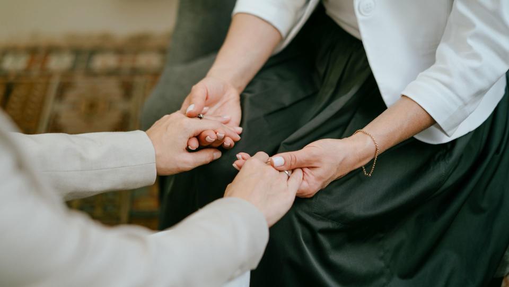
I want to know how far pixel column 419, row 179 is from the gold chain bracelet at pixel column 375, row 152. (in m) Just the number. 0.072
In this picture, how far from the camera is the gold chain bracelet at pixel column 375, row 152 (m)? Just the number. 1.025
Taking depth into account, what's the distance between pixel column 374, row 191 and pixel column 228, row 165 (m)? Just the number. 0.212
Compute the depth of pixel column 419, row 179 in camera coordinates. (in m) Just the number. 1.030
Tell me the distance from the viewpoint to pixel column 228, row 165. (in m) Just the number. 1.078
